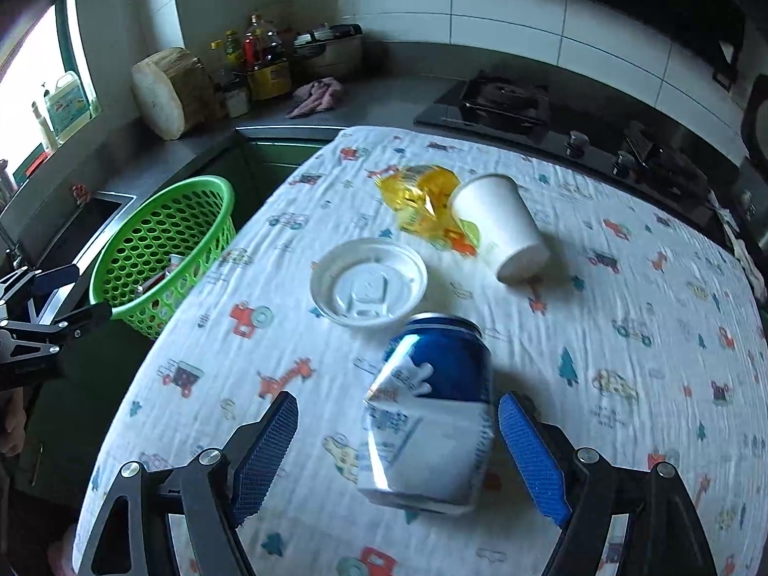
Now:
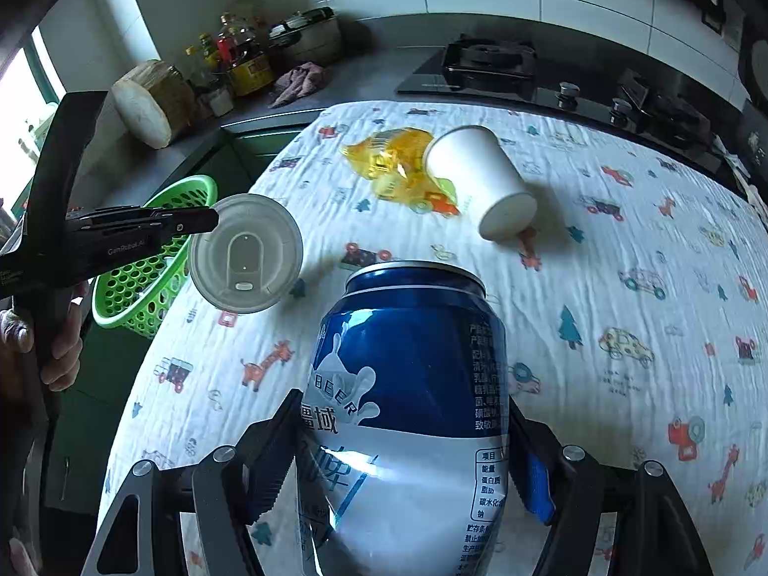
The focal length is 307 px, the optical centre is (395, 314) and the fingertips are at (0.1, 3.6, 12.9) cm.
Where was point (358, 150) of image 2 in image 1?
[389, 182]
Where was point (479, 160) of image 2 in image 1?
[504, 210]
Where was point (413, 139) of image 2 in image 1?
[440, 177]
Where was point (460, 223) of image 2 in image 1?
[476, 263]
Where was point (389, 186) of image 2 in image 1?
[410, 219]
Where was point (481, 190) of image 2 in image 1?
[503, 238]
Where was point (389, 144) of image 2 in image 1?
[420, 180]
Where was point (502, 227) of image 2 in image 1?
[516, 272]
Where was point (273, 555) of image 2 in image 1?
[284, 565]
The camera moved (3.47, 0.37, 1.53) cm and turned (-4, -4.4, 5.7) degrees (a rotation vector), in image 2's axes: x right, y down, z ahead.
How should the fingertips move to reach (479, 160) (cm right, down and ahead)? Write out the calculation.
Match in image 1: (504, 210)
Lens distortion: noticeable, but triangulation still works here
Without the rotation = (504, 210) rotated by (4, 4.4, -5.7) degrees = (522, 170)
Disparity in x = 522 - 479 = 43 px
Pixels from centre = 522 - 395 = 127 px
Depth = (focal length * move right - pixels from centre * move ahead) / disparity = (307 * 3.47 - 127 * 1.53) / 43 = (1065.29 - 194.31) / 43 = 870.98 / 43 = 20.3 cm
Right of the camera ~ 6.3 cm
Down from the camera ~ -11.5 cm
Offset = (right, down, depth) - fingertips = (6.3, -11.5, 20.3) - (0.1, 3.6, 12.9) = (6.2, -15.1, 7.4) cm
Between the fingers? no
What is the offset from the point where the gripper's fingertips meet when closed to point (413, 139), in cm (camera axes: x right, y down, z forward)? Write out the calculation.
Match in image 1: (440, 177)
Lens distortion: noticeable, but triangulation still works here
Without the rotation = (440, 177) rotated by (4, 4.4, -5.7) degrees = (451, 143)
Disparity in x = 451 - 413 = 38 px
Pixels from centre = 451 - 395 = 56 px
Depth = (focal length * move right - pixels from centre * move ahead) / disparity = (307 * 3.47 - 56 * 1.53) / 38 = (1065.29 - 85.68) / 38 = 979.61 / 38 = 25.8 cm
Right of the camera ~ 1.7 cm
Down from the camera ~ -16.7 cm
Offset = (right, down, depth) - fingertips = (1.7, -16.7, 25.8) - (0.1, 3.6, 12.9) = (1.6, -20.3, 12.9) cm
Between the fingers? no
